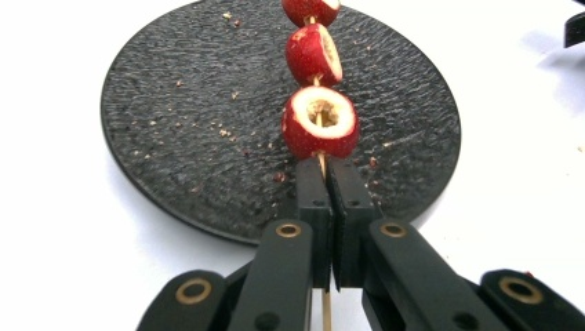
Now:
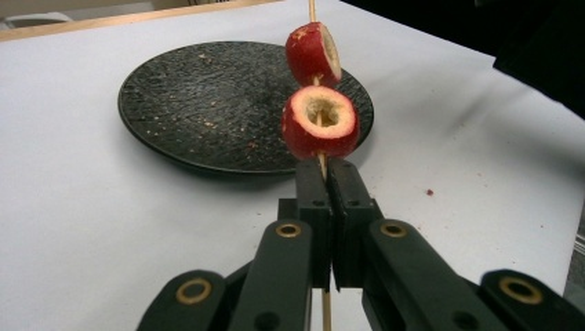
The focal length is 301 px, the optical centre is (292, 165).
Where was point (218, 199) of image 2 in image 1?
[227, 260]
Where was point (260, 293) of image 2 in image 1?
on the gripper
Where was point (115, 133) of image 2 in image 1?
[102, 132]
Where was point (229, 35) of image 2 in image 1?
out of view
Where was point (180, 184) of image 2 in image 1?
[177, 229]
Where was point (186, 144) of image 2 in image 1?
[189, 173]
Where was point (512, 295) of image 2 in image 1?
on the gripper
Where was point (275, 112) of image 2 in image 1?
hidden
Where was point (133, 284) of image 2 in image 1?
out of view
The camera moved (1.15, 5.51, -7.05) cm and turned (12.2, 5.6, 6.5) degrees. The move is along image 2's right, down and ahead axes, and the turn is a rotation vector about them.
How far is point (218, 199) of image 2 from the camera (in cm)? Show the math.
Same point in image 1: (227, 260)
Lens distortion: small
Without the rotation = (227, 260) rotated by (-12.2, -5.6, -6.5) degrees = (204, 350)
Shift in y = 350 - 199 = 151 px
Pixels from centre = 350 - 165 = 185 px
Depth = (focal length * move down - pixels from centre * move ahead) / shift = (301 * 5.51 - 185 * (-7.05)) / 151 = (1658.51 - (-1304.25)) / 151 = 2962.76 / 151 = 19.6 cm
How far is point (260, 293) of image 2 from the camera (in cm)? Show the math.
Same point in image 1: it moves with the camera, so can't triangulate
Estimated depth ≈ 5.3 cm
